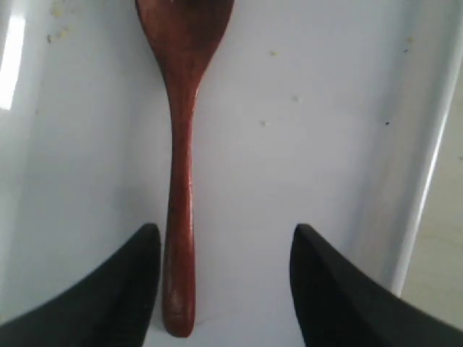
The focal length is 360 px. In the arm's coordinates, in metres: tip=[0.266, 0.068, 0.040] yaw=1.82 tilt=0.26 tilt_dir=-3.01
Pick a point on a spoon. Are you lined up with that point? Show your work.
Spoon: at (181, 181)
Spot straight below the gripper: (223, 214)
Error right in the picture ≈ -0.018 m
Error up in the picture ≈ 0.018 m
Picture right, in the arm's axes = (cos(yaw), sin(yaw)) = (cos(1.82), sin(1.82)) = (-0.247, 0.969)
Picture up, in the arm's axes = (-sin(yaw), cos(yaw)) = (-0.969, -0.247)
Move = error right × picture right + error up × picture up = -0.018 × (-0.247, 0.969) + 0.018 × (-0.969, -0.247) = (-0.013, -0.022) m
Target = tip + move = (0.266, 0.068) + (-0.013, -0.022) = (0.253, 0.046) m
Distance to move = √((-0.013)² + (-0.022)²) = 0.026 m
Lined up (within 0.02 m)? 0.026 ≥ 0.02, so no
